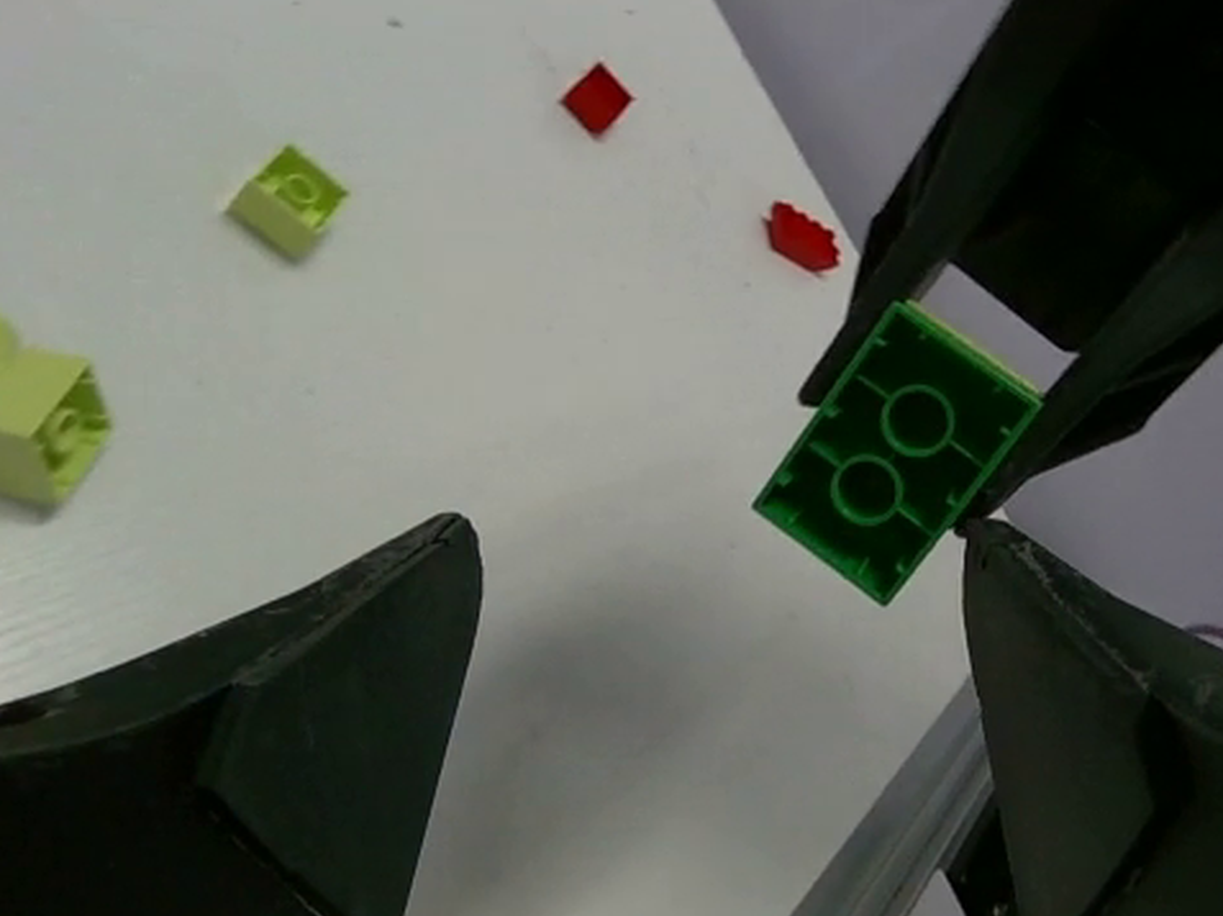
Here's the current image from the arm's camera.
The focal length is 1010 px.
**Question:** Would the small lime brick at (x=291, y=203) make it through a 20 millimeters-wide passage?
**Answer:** No.

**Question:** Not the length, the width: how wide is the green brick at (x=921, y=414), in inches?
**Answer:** 1.2 inches.

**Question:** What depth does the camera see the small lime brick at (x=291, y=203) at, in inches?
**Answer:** 15.6 inches.

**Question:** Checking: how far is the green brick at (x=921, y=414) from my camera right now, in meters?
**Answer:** 0.181 meters.

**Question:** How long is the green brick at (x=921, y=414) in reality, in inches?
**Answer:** 1.9 inches.

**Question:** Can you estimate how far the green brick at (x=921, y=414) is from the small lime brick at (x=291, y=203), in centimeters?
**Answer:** 31.6 centimeters.

